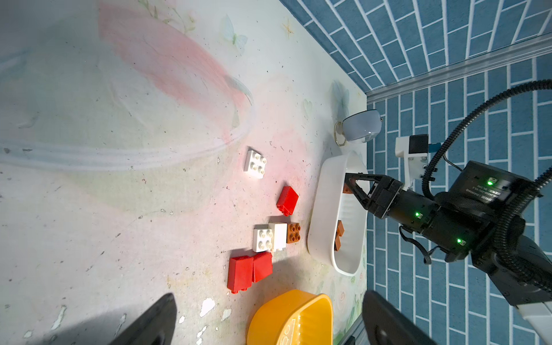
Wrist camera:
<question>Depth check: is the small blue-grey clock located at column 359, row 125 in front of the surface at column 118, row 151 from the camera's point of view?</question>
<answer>no</answer>
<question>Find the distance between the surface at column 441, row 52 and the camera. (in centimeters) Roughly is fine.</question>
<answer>53cm</answer>
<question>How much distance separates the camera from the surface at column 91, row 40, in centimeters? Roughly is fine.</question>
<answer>17cm</answer>
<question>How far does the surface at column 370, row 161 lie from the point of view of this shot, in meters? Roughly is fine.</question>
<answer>0.76m</answer>
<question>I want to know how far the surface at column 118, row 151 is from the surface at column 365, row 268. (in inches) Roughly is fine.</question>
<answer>31in</answer>
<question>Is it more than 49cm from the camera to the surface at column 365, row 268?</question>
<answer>yes</answer>
